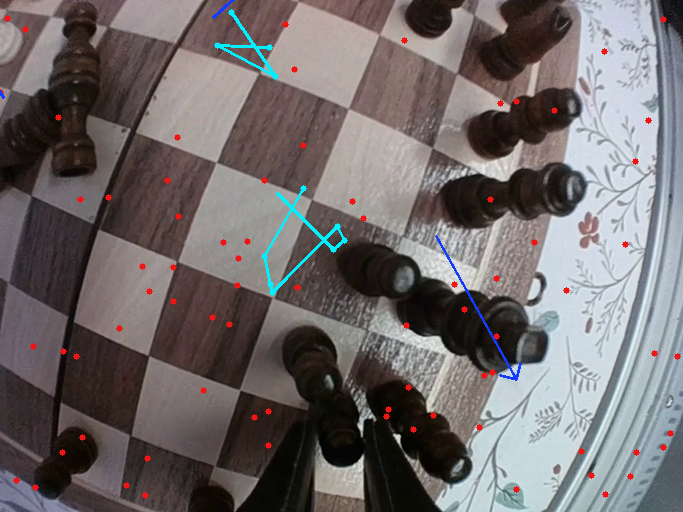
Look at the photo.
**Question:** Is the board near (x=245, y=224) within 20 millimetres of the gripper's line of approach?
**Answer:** No

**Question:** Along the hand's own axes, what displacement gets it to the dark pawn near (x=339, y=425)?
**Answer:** 0 millimetres to the right; 8 millimetres up; 3 millimetres back

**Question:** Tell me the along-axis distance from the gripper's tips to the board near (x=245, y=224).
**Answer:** 32 millimetres

